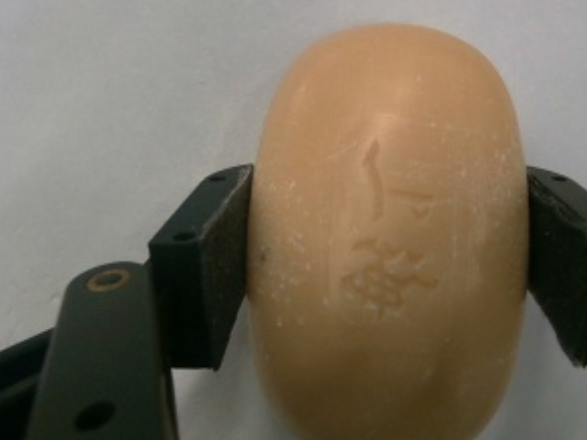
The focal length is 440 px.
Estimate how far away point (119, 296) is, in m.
0.068
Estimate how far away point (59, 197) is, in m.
0.112
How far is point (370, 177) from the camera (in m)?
0.079
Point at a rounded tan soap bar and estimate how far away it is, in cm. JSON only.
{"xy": [386, 272], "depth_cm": 7.7}
